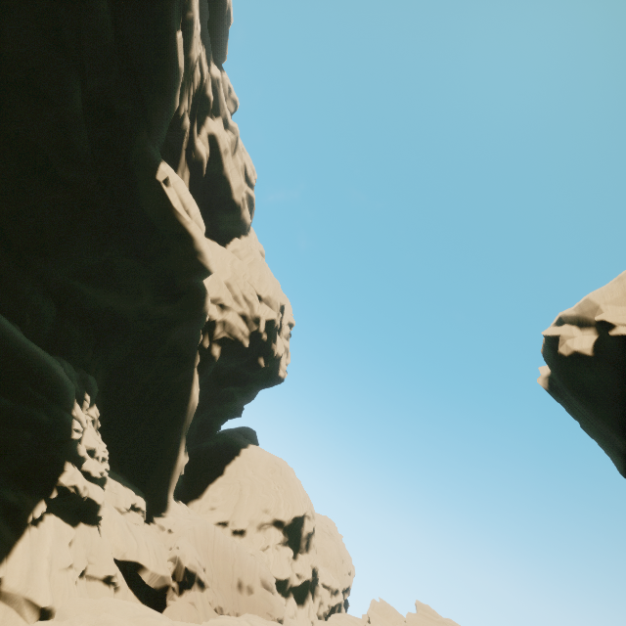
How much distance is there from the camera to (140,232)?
19.6m

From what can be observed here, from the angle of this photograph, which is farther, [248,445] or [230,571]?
[248,445]

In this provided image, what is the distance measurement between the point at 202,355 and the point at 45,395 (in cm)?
1772

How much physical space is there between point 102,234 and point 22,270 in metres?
3.88

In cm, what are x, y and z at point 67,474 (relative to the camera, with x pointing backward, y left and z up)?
(-1196, 940, -619)

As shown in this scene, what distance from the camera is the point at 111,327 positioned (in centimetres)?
2055

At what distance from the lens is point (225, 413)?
4506 centimetres

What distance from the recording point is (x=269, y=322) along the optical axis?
141ft

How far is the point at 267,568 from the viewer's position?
27.5 meters

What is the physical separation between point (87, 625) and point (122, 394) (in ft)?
62.4

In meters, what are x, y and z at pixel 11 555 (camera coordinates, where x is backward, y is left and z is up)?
(-9.16, 8.83, -7.09)

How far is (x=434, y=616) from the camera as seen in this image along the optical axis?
12.3 m

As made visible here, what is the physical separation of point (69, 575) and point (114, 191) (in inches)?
699

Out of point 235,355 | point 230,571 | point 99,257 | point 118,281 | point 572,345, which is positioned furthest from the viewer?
point 235,355

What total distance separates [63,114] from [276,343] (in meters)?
36.5

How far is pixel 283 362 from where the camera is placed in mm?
53094

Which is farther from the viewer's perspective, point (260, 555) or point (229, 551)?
point (260, 555)

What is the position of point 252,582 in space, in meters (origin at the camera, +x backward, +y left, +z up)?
(-23.86, 4.59, -20.54)

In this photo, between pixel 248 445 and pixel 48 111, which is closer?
pixel 48 111

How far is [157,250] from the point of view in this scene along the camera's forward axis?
825 inches

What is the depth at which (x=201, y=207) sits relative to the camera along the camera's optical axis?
4134cm

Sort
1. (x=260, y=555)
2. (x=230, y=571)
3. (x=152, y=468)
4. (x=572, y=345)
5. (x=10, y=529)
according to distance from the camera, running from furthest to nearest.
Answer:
(x=260, y=555), (x=152, y=468), (x=230, y=571), (x=572, y=345), (x=10, y=529)

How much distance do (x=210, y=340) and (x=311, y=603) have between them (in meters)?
34.9
